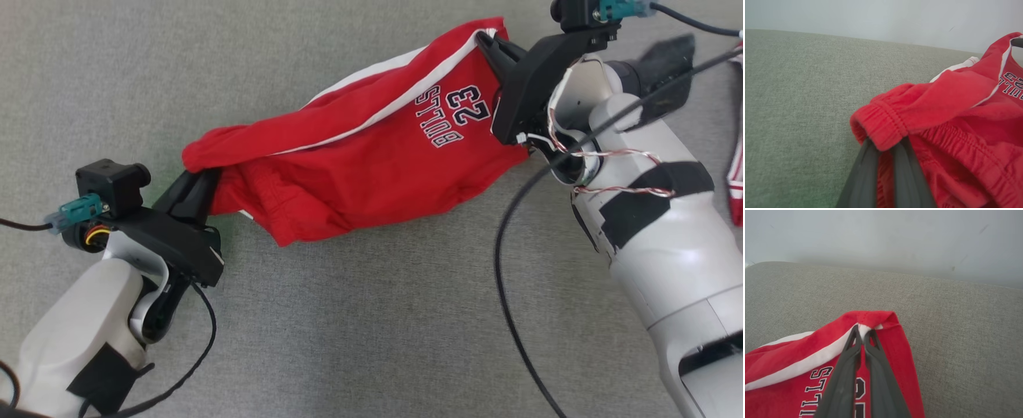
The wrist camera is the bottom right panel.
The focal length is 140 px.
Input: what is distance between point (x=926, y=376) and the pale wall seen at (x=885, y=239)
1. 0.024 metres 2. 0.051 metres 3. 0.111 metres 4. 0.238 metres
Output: 4
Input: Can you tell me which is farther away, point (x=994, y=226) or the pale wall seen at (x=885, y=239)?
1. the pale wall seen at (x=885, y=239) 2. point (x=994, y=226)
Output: 1
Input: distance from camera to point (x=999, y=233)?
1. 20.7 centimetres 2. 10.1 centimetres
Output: 1
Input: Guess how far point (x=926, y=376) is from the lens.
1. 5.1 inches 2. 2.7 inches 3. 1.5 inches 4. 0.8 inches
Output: 1
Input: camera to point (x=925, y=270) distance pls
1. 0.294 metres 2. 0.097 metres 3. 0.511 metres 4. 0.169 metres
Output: 1
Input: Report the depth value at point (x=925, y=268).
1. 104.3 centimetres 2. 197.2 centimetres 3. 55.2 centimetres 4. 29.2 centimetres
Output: 4
